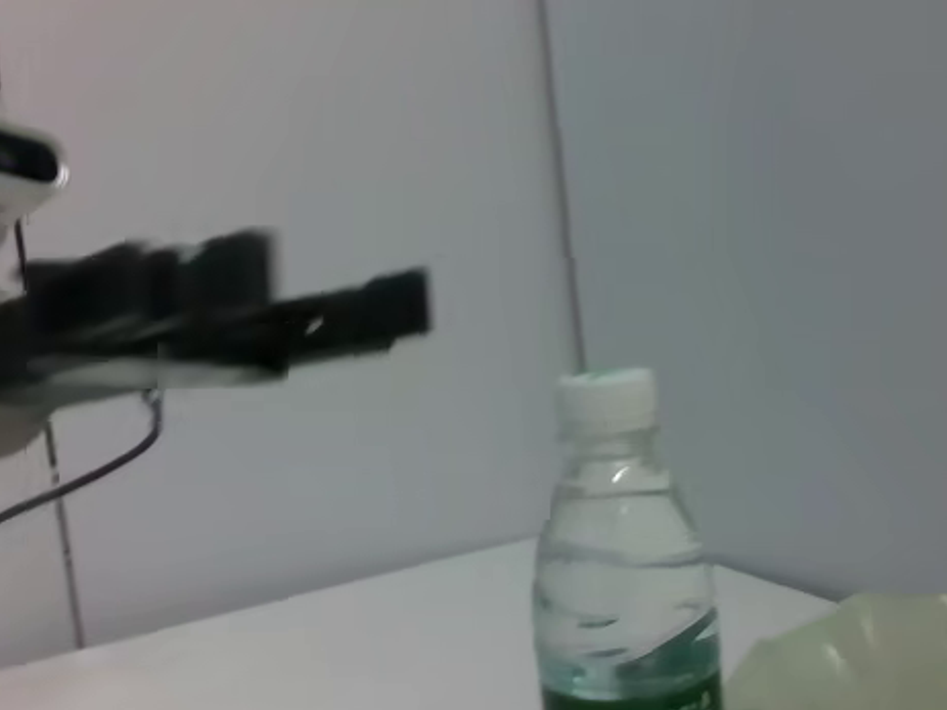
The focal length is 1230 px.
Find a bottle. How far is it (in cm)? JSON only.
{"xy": [624, 616], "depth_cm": 37.8}
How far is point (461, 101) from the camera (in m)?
0.842
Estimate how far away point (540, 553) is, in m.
0.397
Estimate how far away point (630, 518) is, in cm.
38.3
